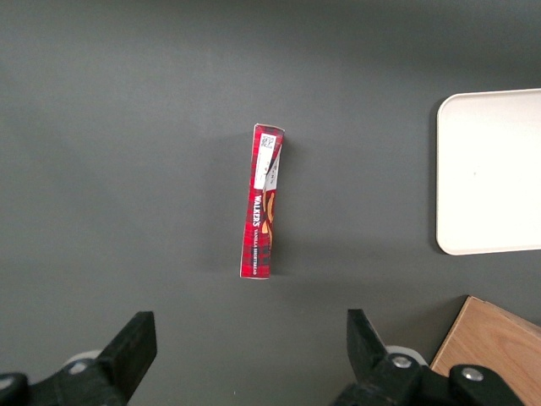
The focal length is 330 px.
What forward distance along the tool axis separates the fingertips from the red cookie box @ (265,202)? Answer: 290 mm.
how far up or down should you move the gripper, in its own frame, to line up on the red cookie box @ (265,202)? Answer: 11 mm up.
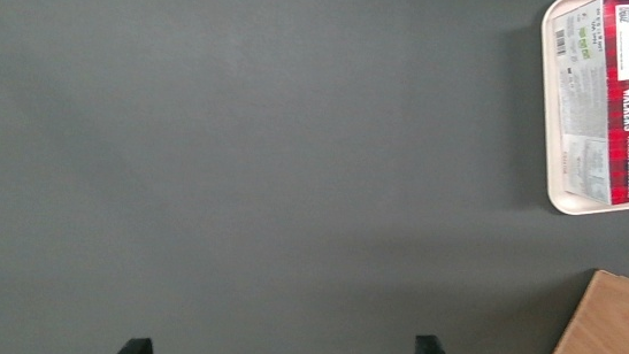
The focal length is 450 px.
What forward distance along the tool axis separates the fingertips from the box @ (605,99)? Answer: 308 mm.
how far up or down should you move the gripper, in its own frame, to line up on the box @ (605,99)? Answer: 102 mm up.
